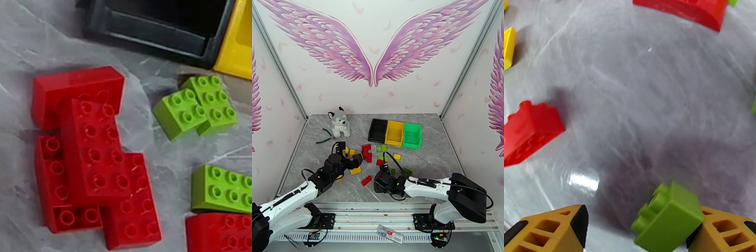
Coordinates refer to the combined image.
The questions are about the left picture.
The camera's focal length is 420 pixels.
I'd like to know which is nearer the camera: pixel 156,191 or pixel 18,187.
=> pixel 18,187
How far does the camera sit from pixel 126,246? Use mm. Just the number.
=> 257
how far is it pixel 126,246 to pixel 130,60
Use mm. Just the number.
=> 166
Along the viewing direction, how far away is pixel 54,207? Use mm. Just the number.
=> 243
